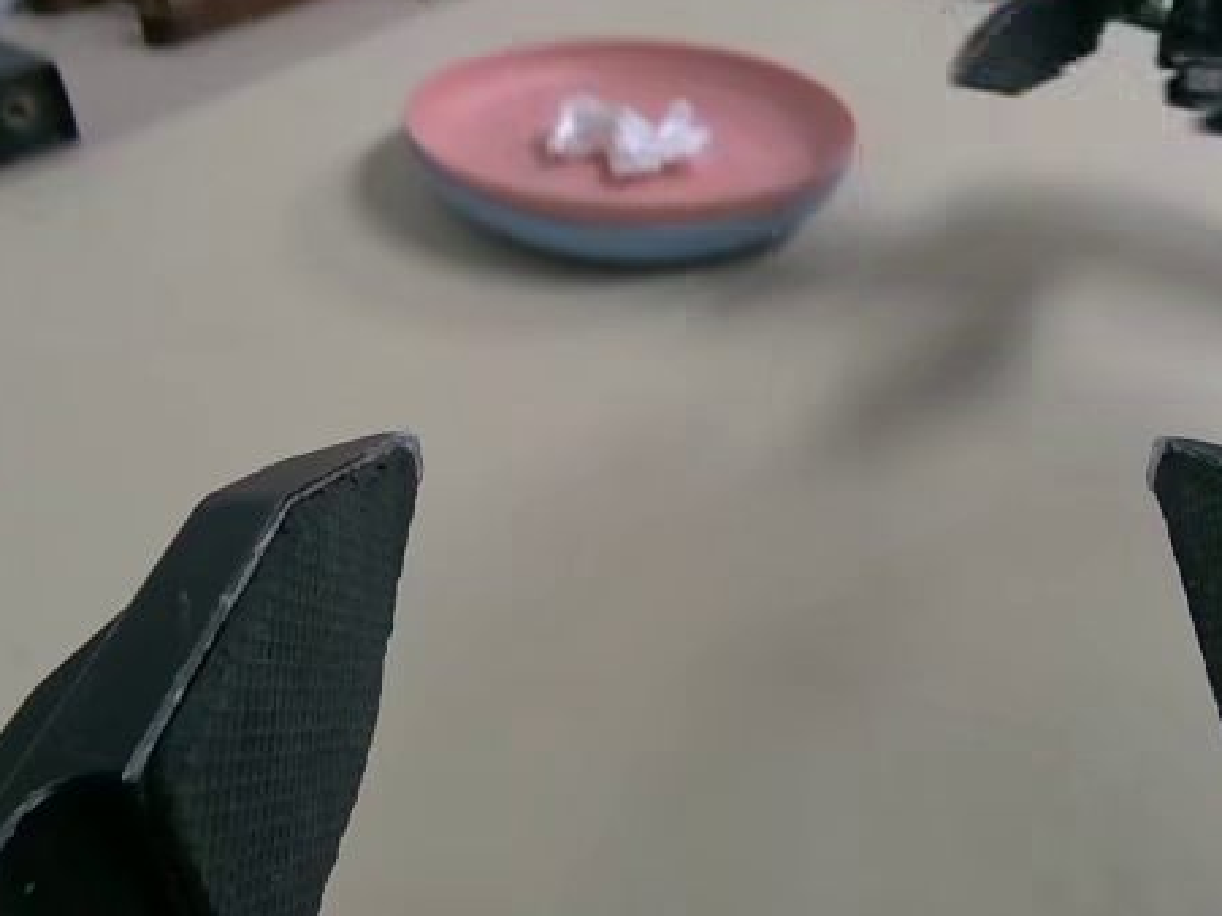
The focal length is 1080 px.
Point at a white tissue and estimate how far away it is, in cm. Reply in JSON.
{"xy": [592, 128], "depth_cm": 47.7}
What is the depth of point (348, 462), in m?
0.089
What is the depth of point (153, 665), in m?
0.063
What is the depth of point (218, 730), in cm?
6.4
